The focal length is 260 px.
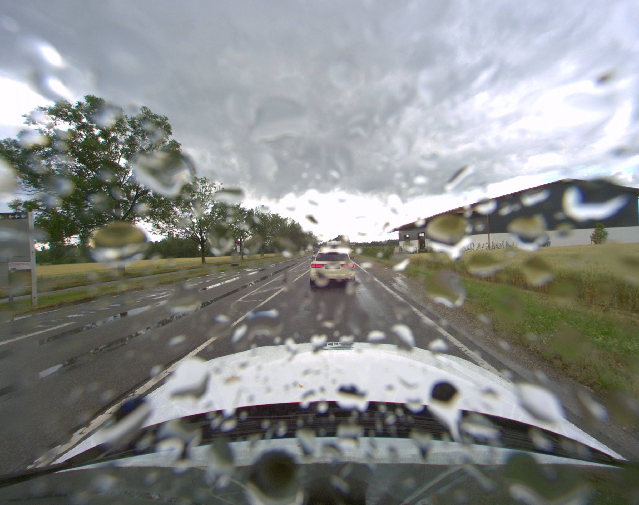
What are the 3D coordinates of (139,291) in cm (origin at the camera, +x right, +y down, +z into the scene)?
(-842, 179, 1245)

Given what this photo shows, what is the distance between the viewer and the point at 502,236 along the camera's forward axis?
37.5m

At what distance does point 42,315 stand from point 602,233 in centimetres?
5102

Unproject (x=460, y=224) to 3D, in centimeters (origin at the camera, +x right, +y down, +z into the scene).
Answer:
(2688, -534, 4718)

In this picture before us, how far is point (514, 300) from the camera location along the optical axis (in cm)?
596

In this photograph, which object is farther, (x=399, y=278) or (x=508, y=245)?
(x=508, y=245)

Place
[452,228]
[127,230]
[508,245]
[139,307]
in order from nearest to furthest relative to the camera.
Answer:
[139,307] → [127,230] → [508,245] → [452,228]

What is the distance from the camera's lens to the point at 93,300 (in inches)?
443

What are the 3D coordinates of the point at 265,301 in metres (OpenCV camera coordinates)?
(-1.55, 1.40, 7.56)

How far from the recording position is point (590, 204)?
36.6m

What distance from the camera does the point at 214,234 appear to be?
3680 cm

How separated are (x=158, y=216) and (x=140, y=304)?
48.1 feet

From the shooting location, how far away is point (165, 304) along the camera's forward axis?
8137 mm

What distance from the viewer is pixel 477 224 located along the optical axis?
136 feet

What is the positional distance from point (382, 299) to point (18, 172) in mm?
23316

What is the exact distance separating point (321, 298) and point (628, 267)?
369 inches

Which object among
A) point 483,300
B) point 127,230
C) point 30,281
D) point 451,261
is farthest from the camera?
point 127,230

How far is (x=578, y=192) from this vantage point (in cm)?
3662

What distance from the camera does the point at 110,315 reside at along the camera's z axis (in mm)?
7182

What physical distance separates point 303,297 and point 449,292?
14.6 feet

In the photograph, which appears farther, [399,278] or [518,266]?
[399,278]

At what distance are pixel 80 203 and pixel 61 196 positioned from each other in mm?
3099

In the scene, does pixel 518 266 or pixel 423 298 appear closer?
pixel 423 298
